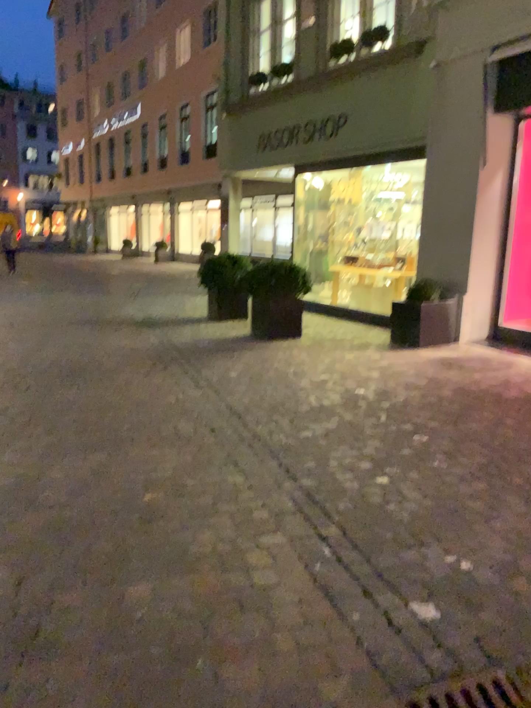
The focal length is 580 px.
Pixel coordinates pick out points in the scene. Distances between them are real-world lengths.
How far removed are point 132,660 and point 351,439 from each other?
2269 mm

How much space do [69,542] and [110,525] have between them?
8.0 inches

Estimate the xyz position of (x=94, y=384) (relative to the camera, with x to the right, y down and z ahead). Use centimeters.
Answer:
(-143, 32, 489)

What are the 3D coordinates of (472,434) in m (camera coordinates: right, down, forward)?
(1.37, 0.58, 3.84)

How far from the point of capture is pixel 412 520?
8.84ft

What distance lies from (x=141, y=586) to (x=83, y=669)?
17.3 inches

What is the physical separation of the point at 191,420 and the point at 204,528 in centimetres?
154

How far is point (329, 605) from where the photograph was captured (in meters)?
2.07

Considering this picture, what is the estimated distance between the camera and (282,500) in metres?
2.89

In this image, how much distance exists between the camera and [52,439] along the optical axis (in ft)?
11.7

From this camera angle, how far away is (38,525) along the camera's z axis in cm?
250

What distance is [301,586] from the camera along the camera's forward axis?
2.19m

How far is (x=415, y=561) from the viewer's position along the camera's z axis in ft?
7.75

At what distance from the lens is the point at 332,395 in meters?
4.78

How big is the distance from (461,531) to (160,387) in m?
2.93

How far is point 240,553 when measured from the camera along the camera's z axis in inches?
94.1

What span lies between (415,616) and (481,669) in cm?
28

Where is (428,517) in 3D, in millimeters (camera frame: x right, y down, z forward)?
(764, 795, 2719)
